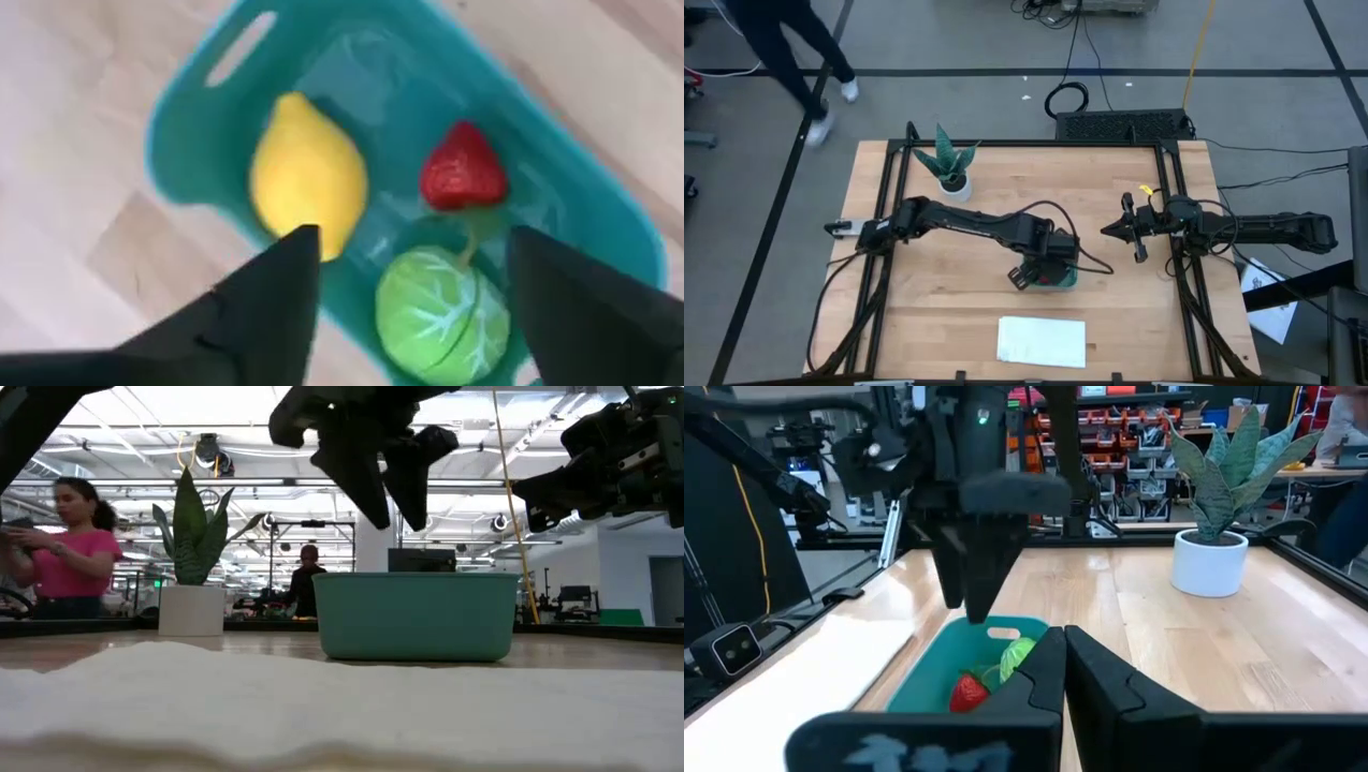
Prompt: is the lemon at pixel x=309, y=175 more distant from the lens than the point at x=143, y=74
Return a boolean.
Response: false

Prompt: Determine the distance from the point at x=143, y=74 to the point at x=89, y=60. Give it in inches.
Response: 1.0

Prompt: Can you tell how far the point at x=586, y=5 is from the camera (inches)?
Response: 6.8

